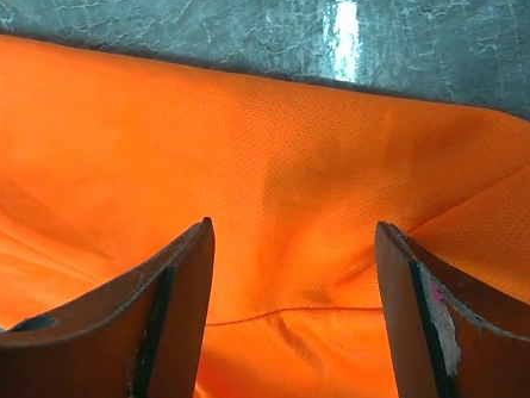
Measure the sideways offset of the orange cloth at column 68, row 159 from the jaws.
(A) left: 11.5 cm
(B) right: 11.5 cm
A
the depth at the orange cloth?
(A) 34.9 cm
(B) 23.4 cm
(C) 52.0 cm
B
